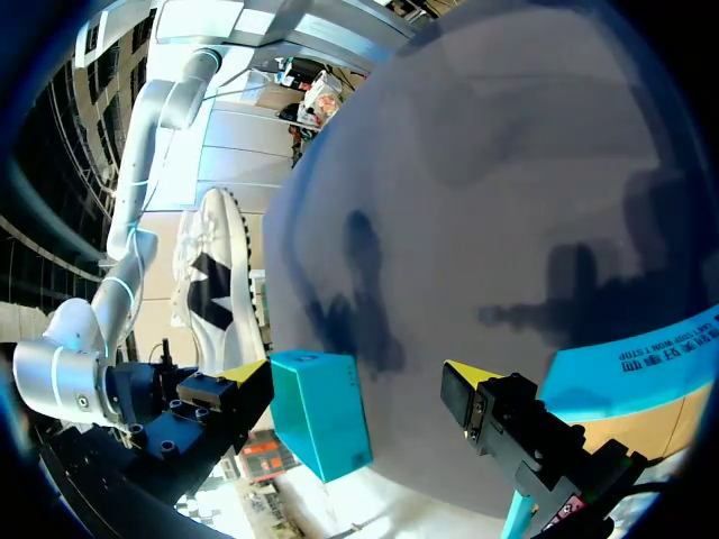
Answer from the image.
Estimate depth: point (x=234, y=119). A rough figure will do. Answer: 2114 millimeters
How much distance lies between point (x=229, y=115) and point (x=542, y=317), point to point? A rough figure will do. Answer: 3242 millimeters
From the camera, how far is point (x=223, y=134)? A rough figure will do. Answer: 2037 millimeters
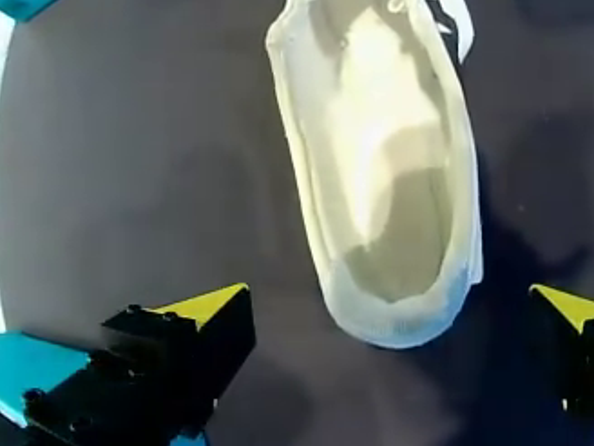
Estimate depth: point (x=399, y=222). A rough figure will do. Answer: 215 millimeters
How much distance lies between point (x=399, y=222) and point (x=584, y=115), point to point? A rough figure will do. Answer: 140 millimeters
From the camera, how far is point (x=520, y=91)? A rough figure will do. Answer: 200 millimeters
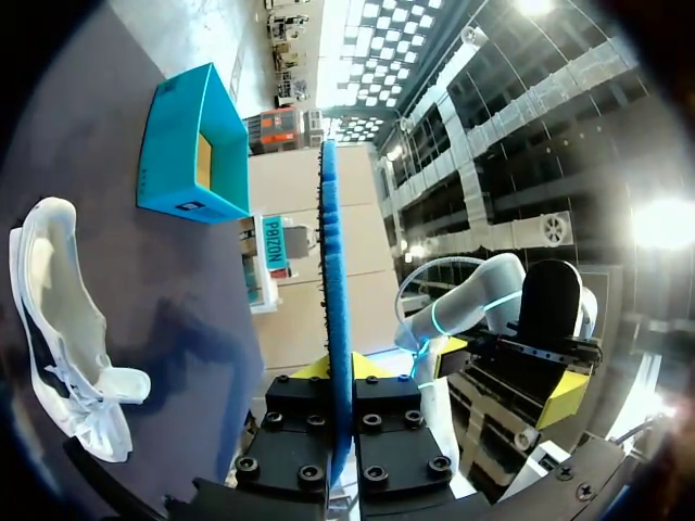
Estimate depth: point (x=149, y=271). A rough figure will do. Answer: 312 millimeters
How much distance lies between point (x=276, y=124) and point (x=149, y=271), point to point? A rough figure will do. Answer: 4258 millimeters
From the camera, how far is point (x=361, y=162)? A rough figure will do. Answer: 2582 millimeters
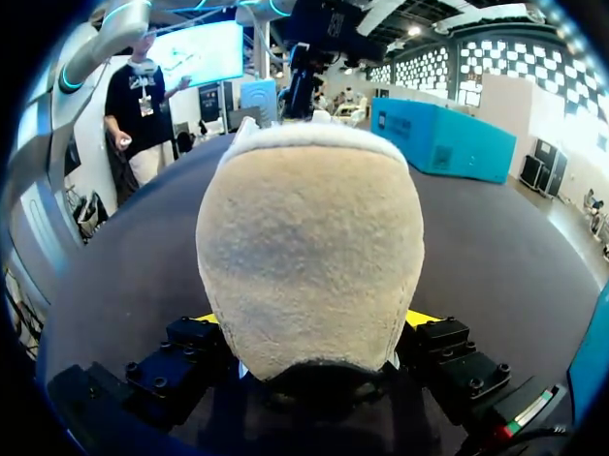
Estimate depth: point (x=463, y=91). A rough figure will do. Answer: 3826 millimeters
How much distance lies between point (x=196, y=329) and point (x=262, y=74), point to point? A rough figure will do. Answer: 5903 millimeters
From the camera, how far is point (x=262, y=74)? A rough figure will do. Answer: 4166 millimeters
